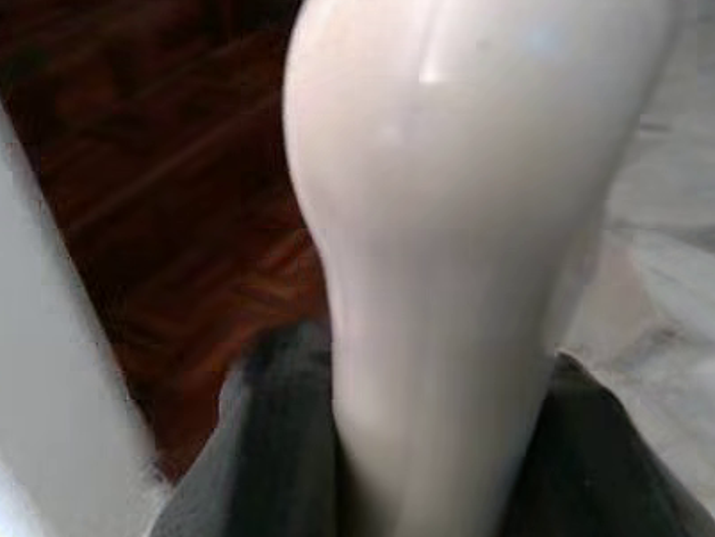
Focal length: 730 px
**Question:** Can you tell me which is farther away, the point at (712, 477) or the point at (302, 386)? Return JSON.
**Answer:** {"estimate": "point at (712, 477)"}

**Question:** Can you tell me which is farther away, the point at (566, 291) or the point at (41, 484)? Return JSON.
**Answer:** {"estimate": "point at (41, 484)"}

**Question:** What's the camera depth reading for the point at (389, 462)? Report lengths in centimetres. Return JSON.
**Answer:** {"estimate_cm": 6.9}

**Question:** In this picture, how far from the camera is the point at (250, 398)? Report lengths in centimetres. Return JSON.
**Answer:** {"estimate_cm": 7.2}

